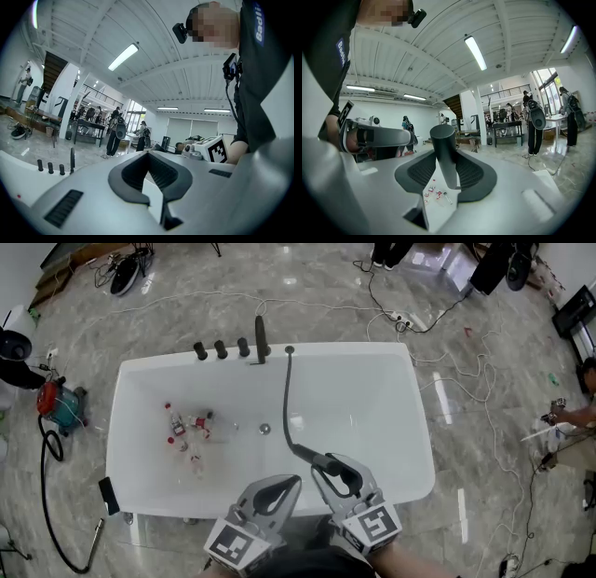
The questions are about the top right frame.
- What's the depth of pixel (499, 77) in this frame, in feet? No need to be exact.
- 8 feet
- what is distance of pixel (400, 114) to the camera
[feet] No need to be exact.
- 12 feet
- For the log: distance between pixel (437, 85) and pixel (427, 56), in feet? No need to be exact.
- 5 feet
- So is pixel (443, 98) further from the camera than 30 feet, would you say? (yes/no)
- No
